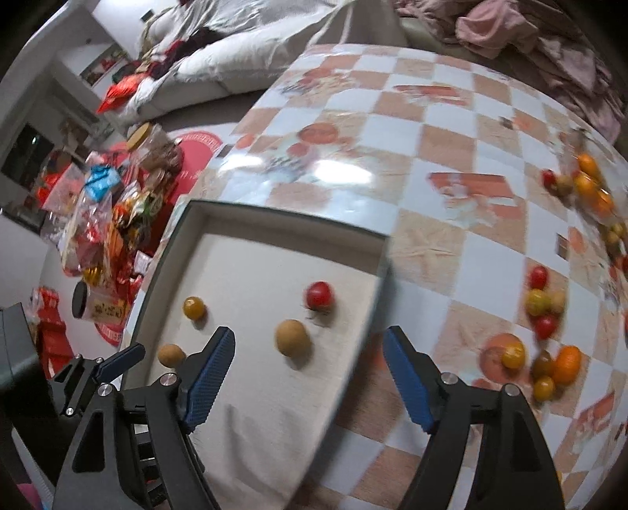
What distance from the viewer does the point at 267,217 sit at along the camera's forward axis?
21.0cm

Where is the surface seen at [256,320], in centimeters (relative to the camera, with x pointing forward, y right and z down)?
(20.3, -4.5, 4.6)

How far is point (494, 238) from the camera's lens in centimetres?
16.7

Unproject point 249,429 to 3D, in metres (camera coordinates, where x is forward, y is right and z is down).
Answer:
(0.171, -0.051, 0.141)

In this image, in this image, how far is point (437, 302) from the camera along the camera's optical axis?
0.557ft

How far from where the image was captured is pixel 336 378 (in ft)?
0.56

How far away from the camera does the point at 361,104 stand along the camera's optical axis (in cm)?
25.8

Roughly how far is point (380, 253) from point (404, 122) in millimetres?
176

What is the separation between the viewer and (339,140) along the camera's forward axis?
0.25m

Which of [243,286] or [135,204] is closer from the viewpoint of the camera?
[243,286]

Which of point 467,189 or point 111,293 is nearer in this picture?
point 467,189

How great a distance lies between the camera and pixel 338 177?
0.23 m

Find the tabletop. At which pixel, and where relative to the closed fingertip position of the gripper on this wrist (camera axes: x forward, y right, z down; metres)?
(432, 118), offset (0.093, 0.149, -0.217)

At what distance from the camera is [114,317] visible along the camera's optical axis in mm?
470

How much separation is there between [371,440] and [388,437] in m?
0.01

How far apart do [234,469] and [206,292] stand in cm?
18.2

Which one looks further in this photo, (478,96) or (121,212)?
(121,212)

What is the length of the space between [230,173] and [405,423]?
0.32 m
